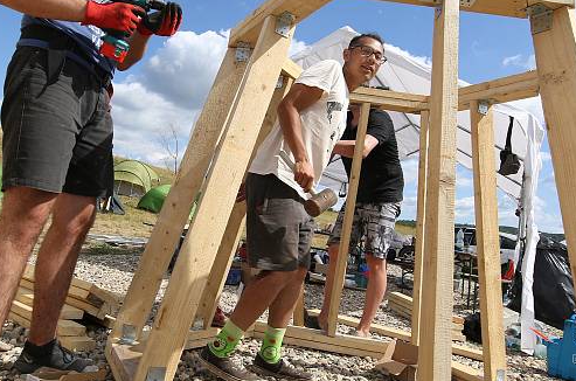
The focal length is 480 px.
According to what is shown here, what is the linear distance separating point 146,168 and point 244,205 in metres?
18.8

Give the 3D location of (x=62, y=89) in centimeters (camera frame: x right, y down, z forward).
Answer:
(-95, -43, 205)

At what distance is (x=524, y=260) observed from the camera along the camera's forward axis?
209 inches

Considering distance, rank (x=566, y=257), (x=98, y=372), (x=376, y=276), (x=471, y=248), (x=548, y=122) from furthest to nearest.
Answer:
(x=471, y=248) → (x=566, y=257) → (x=376, y=276) → (x=98, y=372) → (x=548, y=122)

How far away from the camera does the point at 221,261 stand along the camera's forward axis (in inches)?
139

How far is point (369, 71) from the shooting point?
3.05m

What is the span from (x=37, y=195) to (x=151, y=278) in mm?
1025

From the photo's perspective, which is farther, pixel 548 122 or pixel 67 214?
pixel 67 214

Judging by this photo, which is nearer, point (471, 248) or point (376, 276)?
point (376, 276)

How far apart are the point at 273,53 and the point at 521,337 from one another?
13.4ft

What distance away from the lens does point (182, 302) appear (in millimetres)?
2125

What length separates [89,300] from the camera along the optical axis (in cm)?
359

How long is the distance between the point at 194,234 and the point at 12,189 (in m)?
0.73

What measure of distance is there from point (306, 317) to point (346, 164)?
4.88 feet

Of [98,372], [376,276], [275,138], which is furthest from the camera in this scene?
[376,276]

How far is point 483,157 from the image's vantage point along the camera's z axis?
131 inches

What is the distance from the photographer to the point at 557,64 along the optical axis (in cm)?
193

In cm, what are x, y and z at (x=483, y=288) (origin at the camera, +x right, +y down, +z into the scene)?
(134, 66, 336)

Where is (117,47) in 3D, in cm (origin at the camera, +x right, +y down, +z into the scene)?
(-76, -64, 214)

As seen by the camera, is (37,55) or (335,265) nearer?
(37,55)

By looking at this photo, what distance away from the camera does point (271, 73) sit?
7.64 ft

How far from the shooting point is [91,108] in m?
2.25

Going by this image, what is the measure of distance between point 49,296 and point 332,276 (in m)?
2.41
